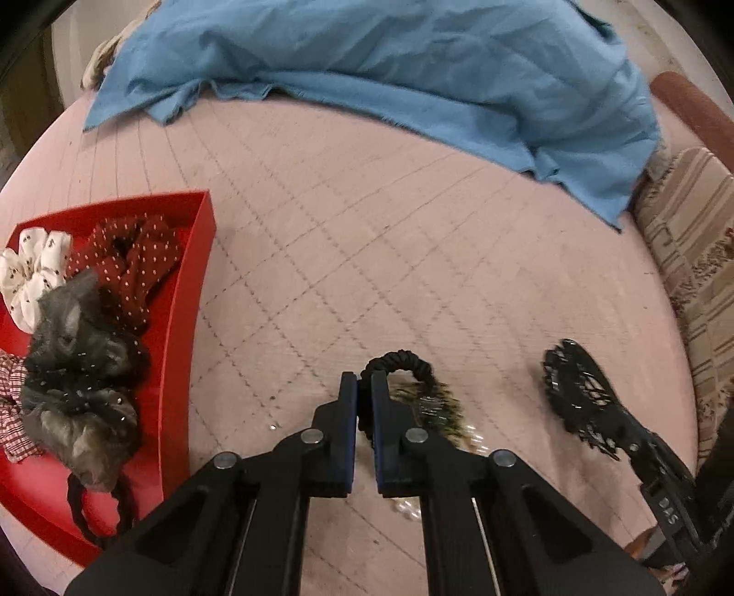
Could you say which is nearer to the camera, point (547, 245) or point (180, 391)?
point (180, 391)

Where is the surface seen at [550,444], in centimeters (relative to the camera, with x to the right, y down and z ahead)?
(13.9, 10.2, 15.9)

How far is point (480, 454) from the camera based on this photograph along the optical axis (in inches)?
5.82

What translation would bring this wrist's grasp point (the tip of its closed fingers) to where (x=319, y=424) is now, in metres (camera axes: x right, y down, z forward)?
(-0.014, 0.004, -0.045)

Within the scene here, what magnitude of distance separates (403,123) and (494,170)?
0.13 m

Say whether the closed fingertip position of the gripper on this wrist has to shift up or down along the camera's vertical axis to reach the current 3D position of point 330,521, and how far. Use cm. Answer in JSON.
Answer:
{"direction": "down", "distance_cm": 7.7}

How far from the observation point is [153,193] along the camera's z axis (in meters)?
0.18

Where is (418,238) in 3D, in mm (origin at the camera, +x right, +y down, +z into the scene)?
(42, -54, 213)

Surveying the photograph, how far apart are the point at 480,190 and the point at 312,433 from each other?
0.29m

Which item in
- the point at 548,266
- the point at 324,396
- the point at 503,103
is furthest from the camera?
the point at 503,103

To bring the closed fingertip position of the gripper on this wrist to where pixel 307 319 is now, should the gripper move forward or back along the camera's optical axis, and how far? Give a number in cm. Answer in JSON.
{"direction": "forward", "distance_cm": 3.3}

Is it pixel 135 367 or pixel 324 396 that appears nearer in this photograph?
pixel 135 367

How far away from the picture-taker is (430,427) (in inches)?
5.38

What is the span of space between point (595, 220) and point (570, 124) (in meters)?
0.17

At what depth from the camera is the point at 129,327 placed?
117 mm

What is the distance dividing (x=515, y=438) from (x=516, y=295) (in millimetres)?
116

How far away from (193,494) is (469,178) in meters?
0.33

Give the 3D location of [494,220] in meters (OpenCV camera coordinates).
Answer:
(0.129, -0.087, 0.249)

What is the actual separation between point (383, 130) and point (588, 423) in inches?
13.77

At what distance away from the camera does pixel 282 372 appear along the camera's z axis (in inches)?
5.80

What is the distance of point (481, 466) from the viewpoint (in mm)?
66

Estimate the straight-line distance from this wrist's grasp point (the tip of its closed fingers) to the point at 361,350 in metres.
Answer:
0.03

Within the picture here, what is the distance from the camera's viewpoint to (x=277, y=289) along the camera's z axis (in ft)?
0.55

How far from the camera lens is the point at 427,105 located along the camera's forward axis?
11.65 inches

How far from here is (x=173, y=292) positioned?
147 mm

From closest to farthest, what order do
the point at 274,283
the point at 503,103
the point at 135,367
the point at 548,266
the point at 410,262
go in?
the point at 135,367
the point at 274,283
the point at 410,262
the point at 548,266
the point at 503,103

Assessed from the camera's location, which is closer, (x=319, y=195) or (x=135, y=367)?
(x=135, y=367)
